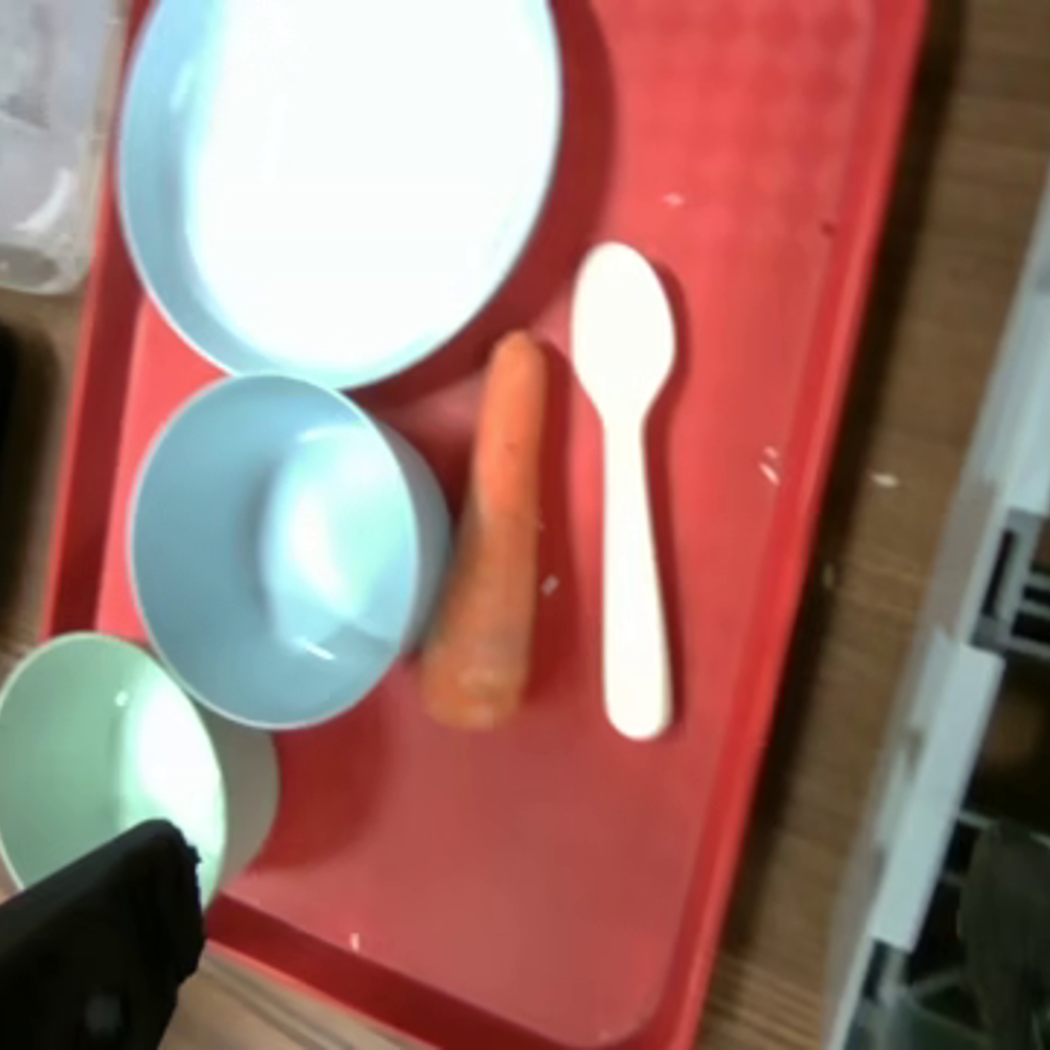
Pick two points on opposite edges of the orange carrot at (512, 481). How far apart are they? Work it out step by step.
True size ≈ 12.8 cm
Edge pixels: (463, 728), (539, 348)
Size in the image = √((539 − 463)² + (728 − 348)²) = 388 px
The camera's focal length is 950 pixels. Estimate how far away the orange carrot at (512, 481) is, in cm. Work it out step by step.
Depth = focal length × true size / size in the image = 950 × 12.8 / 388 = 31.3 cm
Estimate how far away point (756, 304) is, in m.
0.300
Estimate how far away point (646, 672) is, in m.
0.309
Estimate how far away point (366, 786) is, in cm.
35.9
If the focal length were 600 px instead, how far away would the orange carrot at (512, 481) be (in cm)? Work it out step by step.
Depth = focal length × true size / size in the image = 600 × 12.8 / 388 = 19.8 cm
